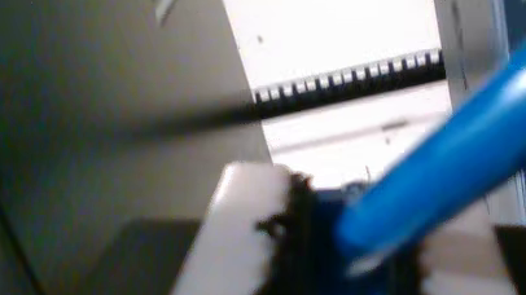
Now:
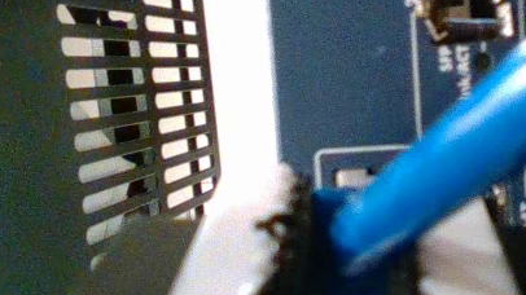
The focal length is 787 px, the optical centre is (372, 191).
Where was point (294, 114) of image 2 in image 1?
out of view
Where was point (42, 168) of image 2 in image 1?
out of view
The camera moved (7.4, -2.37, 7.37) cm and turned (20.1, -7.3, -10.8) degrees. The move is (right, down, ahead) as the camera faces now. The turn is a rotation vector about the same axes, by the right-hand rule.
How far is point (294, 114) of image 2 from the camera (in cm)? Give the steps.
In image 1: out of view, so can't triangulate
Estimated depth ≈ 12.3 cm
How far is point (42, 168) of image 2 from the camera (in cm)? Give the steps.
In image 1: out of view, so can't triangulate
Estimated depth ≈ 34.3 cm
